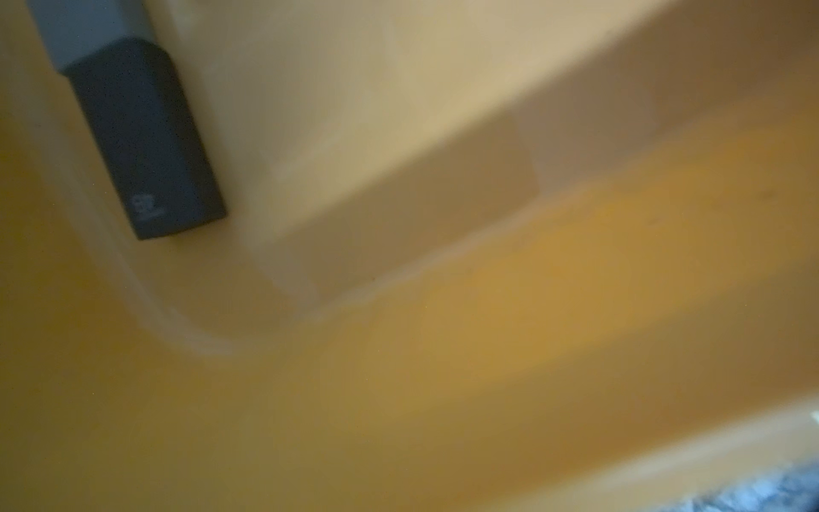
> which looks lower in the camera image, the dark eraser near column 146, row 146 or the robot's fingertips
In the camera image, the robot's fingertips appear lower than the dark eraser near column 146, row 146.
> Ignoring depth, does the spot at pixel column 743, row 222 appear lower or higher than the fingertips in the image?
The spot at pixel column 743, row 222 is higher in the image.
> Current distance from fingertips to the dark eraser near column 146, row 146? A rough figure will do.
Distance is 11 cm.
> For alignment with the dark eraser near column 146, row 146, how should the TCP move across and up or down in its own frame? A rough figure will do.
Move the gripper 7 cm to the left and 8 cm up.
